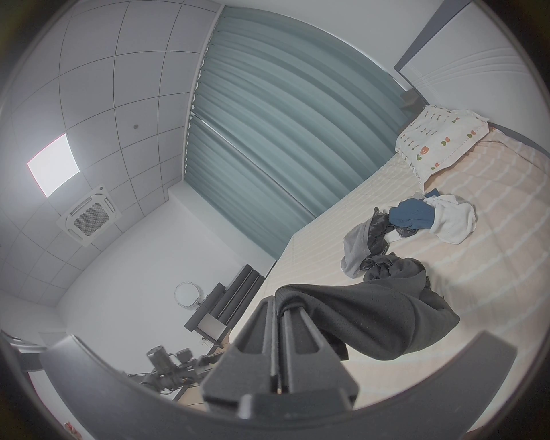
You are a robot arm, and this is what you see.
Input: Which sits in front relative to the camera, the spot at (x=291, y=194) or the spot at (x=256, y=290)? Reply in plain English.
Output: The spot at (x=291, y=194), by the look of it.
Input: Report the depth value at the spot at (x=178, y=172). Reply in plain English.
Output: About 2.79 m.
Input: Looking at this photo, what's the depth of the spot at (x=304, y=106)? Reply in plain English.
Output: Somewhere near 1.25 m.
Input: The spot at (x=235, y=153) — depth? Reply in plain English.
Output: 2.00 m, roughly.
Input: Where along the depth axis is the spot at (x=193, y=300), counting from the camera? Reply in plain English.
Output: It's 2.42 m away.
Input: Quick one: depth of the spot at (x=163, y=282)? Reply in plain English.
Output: That's 2.32 m.
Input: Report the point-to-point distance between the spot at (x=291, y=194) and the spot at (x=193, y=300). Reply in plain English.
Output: About 2.63 m, straight-line.
